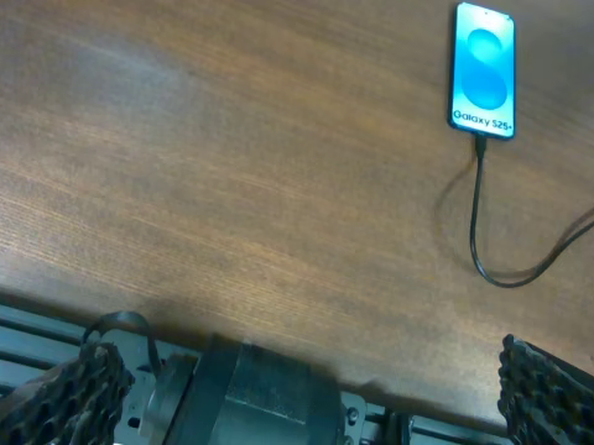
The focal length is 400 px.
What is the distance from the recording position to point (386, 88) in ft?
1.334

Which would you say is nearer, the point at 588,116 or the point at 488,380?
the point at 488,380

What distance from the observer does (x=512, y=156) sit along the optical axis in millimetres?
418

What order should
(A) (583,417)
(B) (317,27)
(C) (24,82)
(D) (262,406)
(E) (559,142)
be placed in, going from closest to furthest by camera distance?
(A) (583,417)
(D) (262,406)
(C) (24,82)
(B) (317,27)
(E) (559,142)

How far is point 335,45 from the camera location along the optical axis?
1.334 ft

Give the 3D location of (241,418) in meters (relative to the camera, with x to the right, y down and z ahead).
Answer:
(-0.022, 0.080, 0.163)

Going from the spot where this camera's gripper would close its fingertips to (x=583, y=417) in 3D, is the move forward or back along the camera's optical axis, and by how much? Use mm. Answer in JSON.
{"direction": "back", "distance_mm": 28}

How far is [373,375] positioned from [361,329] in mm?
39

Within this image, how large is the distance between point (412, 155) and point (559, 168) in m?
0.178

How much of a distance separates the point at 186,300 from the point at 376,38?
0.323 m

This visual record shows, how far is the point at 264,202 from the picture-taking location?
1.166 ft

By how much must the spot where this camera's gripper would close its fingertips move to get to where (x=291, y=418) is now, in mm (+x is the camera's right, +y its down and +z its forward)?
(-6, 49, 73)

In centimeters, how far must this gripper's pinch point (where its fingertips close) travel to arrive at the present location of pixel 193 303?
24.9

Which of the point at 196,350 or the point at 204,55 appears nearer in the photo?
the point at 196,350

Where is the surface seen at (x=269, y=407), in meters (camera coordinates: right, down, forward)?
(-0.012, 0.078, 0.168)

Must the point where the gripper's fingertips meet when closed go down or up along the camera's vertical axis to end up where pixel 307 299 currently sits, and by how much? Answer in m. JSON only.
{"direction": "down", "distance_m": 0.032}

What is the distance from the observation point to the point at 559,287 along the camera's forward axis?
393mm

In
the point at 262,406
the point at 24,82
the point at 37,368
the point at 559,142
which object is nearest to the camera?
the point at 262,406

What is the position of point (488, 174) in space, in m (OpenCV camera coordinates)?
(0.198, -0.049, 0.407)

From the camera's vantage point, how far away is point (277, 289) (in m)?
0.341

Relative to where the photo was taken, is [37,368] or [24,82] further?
[24,82]

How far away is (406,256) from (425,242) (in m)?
0.024

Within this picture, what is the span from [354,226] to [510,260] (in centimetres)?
16.5

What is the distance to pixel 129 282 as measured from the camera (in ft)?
1.052

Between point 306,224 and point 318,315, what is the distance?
0.263 feet

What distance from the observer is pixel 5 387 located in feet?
0.923

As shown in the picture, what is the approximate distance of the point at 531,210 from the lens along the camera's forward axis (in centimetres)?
40.7
